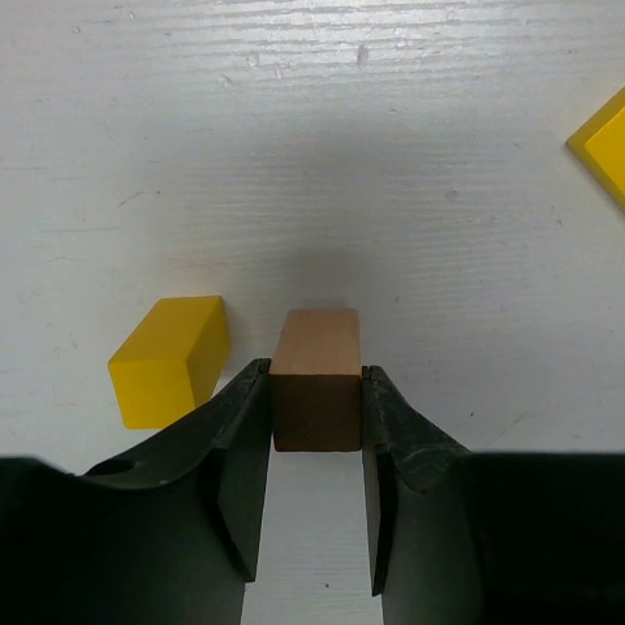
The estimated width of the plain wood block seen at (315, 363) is 2.3 centimeters.
